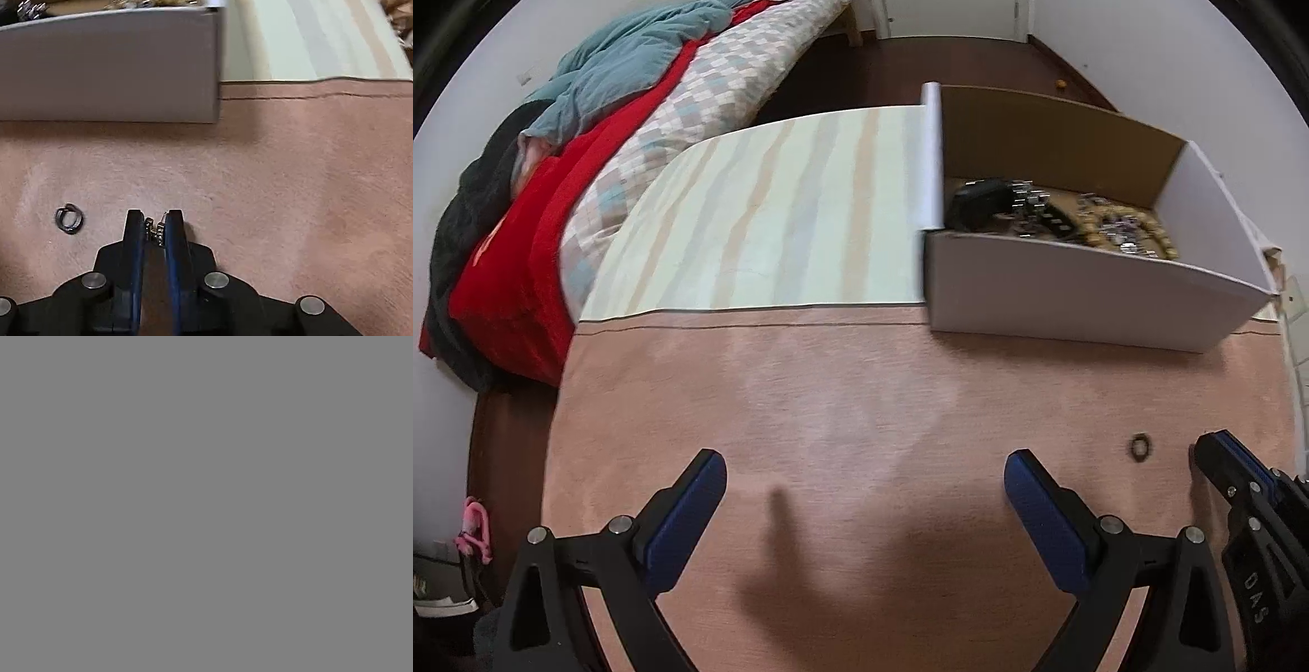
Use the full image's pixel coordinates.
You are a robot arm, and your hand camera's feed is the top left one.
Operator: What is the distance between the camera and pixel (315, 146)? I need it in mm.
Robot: That's 149 mm.
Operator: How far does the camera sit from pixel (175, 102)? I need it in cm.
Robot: Approximately 13.8 cm.
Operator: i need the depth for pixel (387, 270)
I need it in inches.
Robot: Pixel (387, 270) sits about 4.9 in away.
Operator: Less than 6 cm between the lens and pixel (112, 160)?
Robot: No.
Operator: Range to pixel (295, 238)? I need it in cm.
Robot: Depth: 13.1 cm.
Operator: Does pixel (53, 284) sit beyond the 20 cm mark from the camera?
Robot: No.
